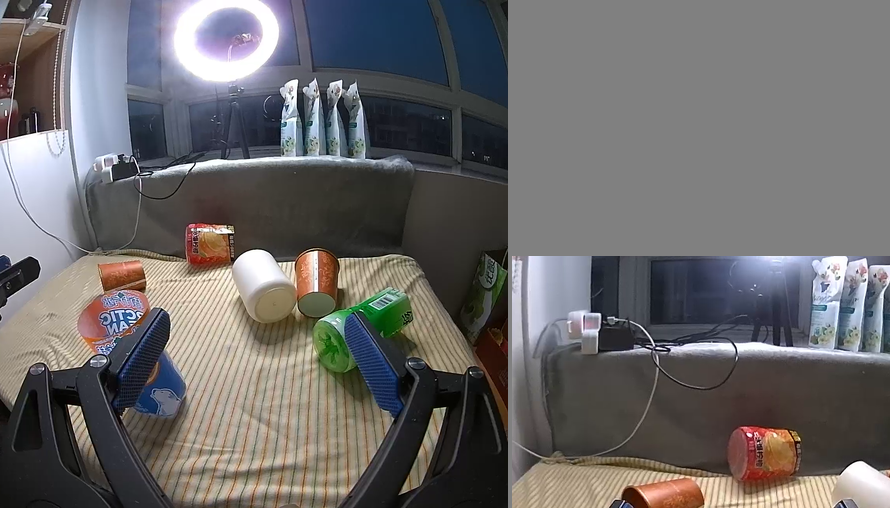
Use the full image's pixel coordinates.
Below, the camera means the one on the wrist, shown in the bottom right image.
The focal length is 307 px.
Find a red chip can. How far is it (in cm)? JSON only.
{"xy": [764, 454], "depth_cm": 44.7}
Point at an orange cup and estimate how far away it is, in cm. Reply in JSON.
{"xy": [665, 505], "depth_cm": 32.3}
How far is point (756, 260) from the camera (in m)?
1.158
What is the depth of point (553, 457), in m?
0.519
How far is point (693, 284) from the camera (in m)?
1.206
